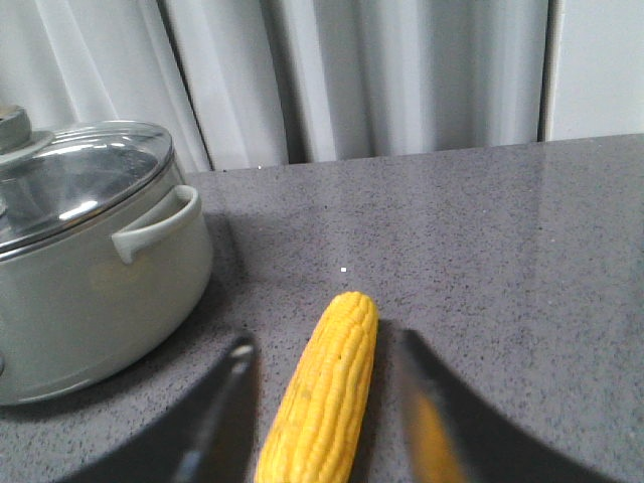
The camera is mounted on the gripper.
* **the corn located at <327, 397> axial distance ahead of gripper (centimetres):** 13.5
